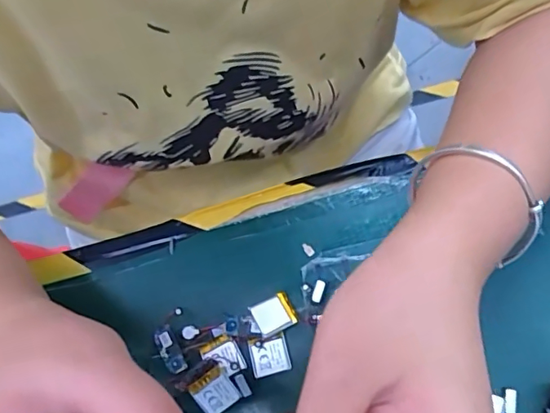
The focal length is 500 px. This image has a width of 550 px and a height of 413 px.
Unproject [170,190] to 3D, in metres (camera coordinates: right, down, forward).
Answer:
(-0.091, -0.014, 0.439)

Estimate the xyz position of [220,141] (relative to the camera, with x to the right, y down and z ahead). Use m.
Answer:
(-0.036, -0.043, 0.336)

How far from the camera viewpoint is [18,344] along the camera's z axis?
0.608ft

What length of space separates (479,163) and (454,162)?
1.1 centimetres

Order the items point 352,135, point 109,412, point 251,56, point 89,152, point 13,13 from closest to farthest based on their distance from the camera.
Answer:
point 109,412 → point 13,13 → point 251,56 → point 89,152 → point 352,135

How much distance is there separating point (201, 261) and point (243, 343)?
59 mm

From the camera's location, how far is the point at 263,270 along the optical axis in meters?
0.306

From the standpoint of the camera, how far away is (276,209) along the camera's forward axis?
0.321 meters

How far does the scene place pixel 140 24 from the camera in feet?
0.876

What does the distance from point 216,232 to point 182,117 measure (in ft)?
0.243

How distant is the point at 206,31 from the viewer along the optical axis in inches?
11.08

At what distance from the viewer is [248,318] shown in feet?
0.958

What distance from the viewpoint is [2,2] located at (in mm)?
234

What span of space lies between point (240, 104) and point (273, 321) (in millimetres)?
137

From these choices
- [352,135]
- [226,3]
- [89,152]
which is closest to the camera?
[226,3]

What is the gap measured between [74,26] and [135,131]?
0.220 ft

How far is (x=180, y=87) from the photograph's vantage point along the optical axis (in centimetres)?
30.3

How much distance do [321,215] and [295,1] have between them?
4.87 inches

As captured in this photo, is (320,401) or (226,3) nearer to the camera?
(320,401)

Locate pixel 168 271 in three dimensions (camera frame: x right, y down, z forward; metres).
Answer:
(-0.066, 0.040, 0.314)

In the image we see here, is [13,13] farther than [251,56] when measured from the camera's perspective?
No

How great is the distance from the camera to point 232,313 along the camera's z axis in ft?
0.973

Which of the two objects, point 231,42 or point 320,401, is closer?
point 320,401
